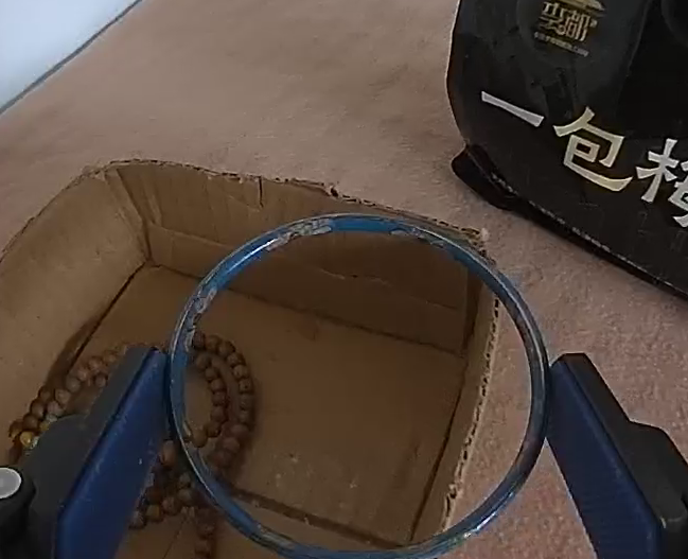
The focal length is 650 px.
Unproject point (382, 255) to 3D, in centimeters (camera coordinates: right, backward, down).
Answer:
(1.3, -23.0, -0.9)

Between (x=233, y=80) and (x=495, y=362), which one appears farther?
(x=233, y=80)

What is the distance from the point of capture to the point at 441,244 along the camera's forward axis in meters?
0.136

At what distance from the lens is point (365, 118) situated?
34.3 cm

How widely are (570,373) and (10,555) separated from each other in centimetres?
9.1

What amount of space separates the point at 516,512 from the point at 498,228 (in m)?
0.131

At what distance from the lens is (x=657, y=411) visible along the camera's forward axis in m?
0.225

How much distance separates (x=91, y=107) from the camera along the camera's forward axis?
14.71 inches

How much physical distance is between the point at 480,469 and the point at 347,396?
0.056m

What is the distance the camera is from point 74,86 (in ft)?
1.280

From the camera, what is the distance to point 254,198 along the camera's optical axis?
23.8 cm

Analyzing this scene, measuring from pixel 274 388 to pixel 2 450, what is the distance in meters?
0.113

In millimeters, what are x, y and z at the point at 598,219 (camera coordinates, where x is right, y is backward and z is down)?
(105, -254, -23)

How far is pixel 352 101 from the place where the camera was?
1.157 feet

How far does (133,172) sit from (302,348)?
0.097m

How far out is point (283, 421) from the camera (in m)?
0.237

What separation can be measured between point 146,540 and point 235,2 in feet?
1.167

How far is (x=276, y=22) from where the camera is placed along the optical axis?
40.8cm

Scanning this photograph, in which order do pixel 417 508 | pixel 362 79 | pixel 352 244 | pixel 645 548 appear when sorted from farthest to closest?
pixel 362 79, pixel 352 244, pixel 417 508, pixel 645 548

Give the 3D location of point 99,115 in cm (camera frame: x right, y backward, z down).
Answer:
(-15.0, -37.0, -9.7)

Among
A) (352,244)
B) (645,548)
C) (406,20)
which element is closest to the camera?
(645,548)

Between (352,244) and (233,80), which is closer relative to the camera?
(352,244)

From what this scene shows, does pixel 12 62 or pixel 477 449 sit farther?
pixel 12 62
